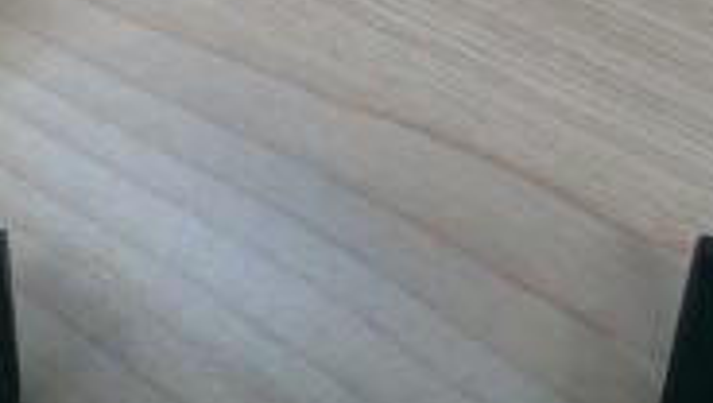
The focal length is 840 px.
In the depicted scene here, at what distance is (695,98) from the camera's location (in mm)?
130

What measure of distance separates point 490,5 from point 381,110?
0.027 m

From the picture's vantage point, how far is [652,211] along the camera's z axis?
0.391 feet

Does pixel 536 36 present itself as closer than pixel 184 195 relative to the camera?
No

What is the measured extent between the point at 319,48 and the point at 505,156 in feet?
0.105

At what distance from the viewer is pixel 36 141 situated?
115 mm

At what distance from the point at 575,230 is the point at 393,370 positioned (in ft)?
0.106

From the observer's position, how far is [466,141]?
12.2 centimetres

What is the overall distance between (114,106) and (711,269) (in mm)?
80

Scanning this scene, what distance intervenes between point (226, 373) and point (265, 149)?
3.3 centimetres

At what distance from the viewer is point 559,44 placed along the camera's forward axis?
13.3 cm

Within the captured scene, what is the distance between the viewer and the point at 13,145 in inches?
4.52

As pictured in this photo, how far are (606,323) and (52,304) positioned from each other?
7.0 cm

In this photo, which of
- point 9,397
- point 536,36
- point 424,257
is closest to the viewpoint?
point 9,397

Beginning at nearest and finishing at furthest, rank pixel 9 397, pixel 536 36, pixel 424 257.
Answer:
1. pixel 9 397
2. pixel 424 257
3. pixel 536 36

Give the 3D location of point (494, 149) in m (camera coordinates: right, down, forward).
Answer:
(0.019, -0.007, 0.122)

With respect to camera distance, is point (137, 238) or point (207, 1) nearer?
point (137, 238)

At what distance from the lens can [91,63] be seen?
12.3cm

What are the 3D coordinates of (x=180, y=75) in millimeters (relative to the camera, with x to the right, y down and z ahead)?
(-26, -19, 124)

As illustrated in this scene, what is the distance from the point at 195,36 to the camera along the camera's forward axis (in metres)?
0.128

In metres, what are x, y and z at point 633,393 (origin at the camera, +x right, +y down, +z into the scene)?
(0.033, 0.023, 0.105)

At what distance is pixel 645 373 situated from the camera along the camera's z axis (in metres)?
0.107
